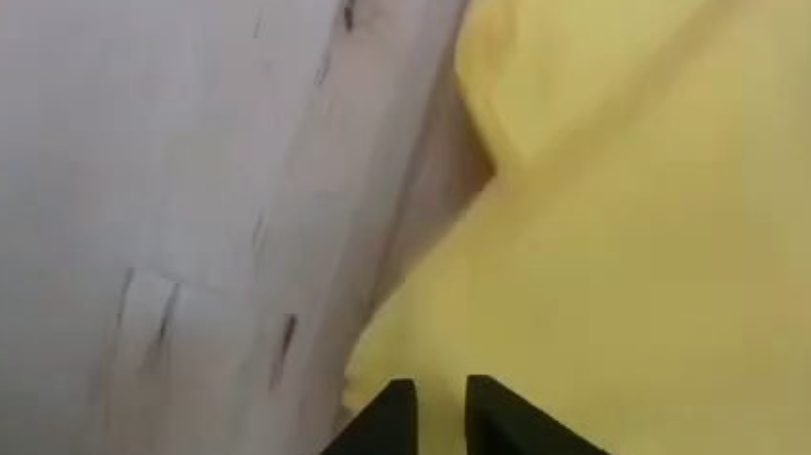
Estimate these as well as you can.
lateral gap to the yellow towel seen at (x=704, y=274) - 6 centimetres to the right
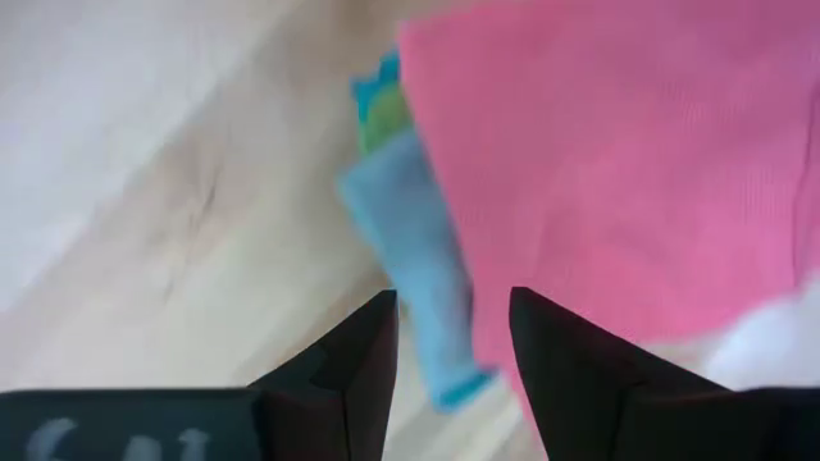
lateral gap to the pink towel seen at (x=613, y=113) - 6 centimetres to the right
